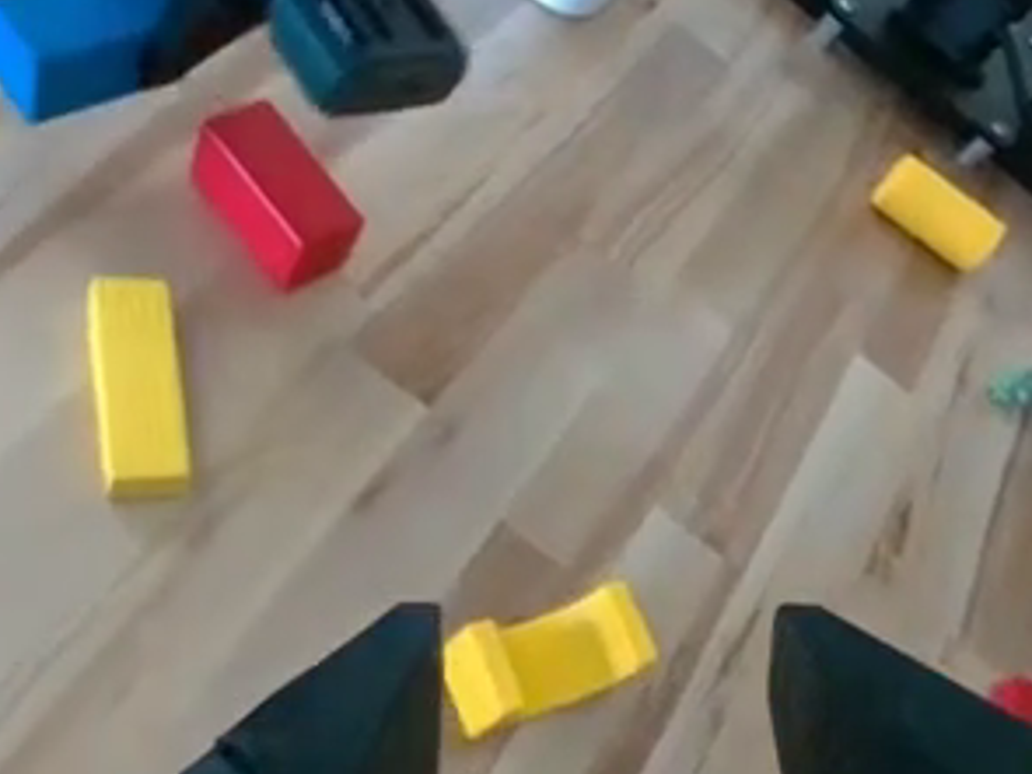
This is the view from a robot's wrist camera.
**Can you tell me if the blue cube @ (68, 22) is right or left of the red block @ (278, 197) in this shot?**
left

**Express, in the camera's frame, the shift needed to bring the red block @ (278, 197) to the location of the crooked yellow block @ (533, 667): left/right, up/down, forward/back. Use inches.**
3.5 inches to the right / 6.2 inches down / 1.1 inches back

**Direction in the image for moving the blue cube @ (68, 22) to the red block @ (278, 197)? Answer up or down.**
down

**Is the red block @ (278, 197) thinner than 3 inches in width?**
yes

